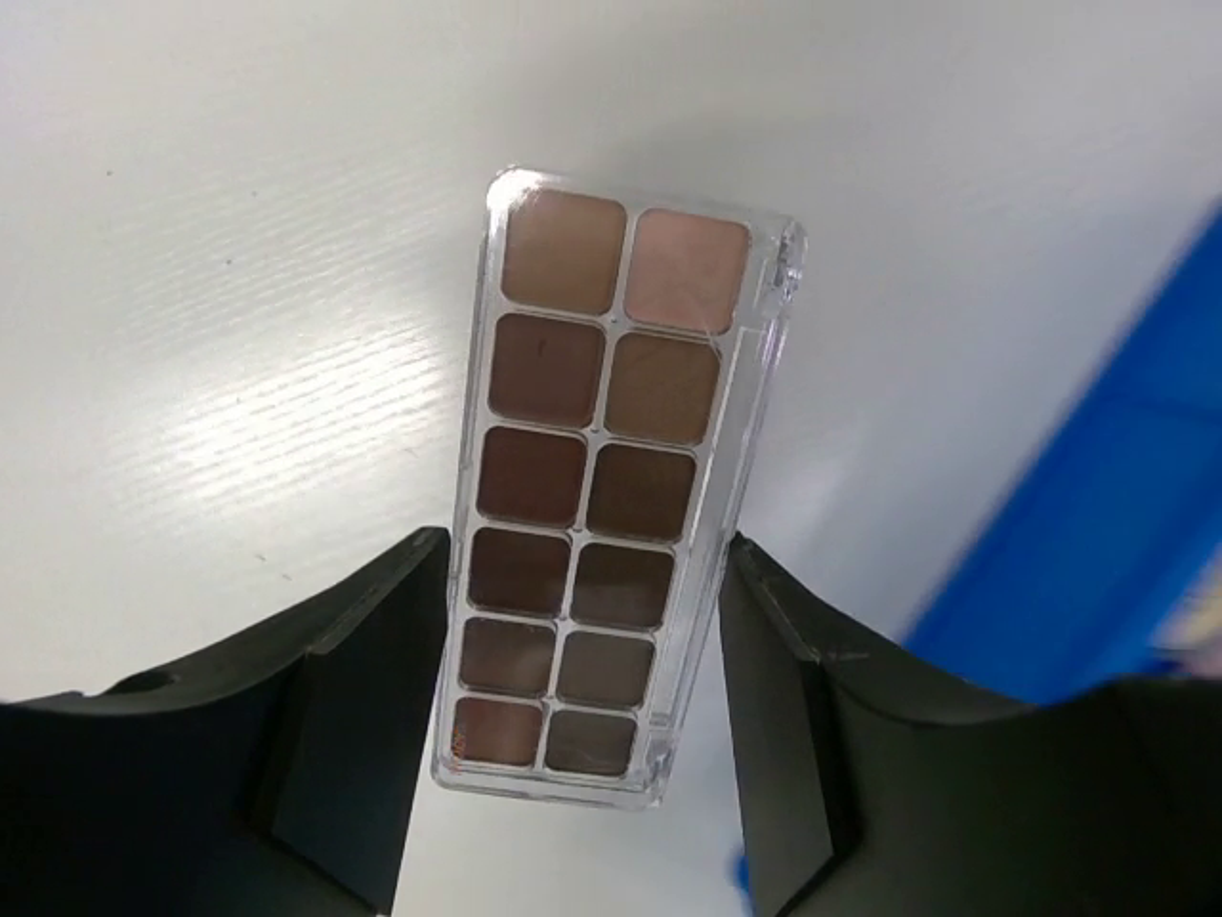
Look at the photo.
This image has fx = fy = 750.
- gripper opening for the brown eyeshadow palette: 5.3 centimeters
